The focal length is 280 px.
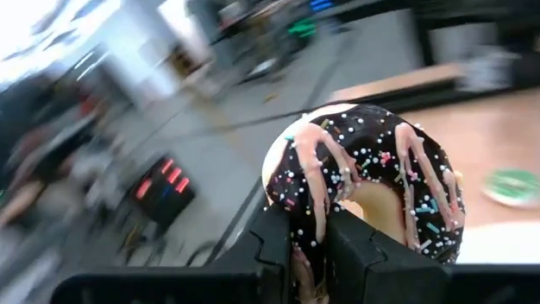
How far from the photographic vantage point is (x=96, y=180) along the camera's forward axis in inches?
127.42

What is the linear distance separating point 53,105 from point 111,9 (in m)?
1.735

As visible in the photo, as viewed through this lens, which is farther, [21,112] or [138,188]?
[21,112]

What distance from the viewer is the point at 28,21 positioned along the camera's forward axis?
3.724 metres

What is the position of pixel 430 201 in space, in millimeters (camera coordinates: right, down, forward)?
(58, 18, 99)

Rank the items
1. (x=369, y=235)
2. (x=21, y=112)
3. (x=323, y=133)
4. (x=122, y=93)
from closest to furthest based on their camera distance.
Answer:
(x=369, y=235) < (x=323, y=133) < (x=21, y=112) < (x=122, y=93)

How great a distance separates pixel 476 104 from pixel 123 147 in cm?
403.3

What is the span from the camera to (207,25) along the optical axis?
16.124 ft

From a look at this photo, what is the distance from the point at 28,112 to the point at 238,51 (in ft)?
10.740

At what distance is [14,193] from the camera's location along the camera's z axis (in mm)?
2639

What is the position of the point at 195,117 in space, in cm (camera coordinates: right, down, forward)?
(-135.3, -63.3, 509.6)

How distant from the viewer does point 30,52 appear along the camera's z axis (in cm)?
371.5

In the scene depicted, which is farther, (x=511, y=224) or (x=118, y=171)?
(x=118, y=171)

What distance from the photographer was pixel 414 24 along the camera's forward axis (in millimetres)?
849

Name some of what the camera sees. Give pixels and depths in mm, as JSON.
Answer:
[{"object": "chocolate-sprinkled donut", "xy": [365, 180], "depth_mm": 96}]

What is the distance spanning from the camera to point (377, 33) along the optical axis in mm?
4147

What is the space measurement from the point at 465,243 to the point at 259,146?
9.245 ft

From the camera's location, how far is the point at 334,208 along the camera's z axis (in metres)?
0.090
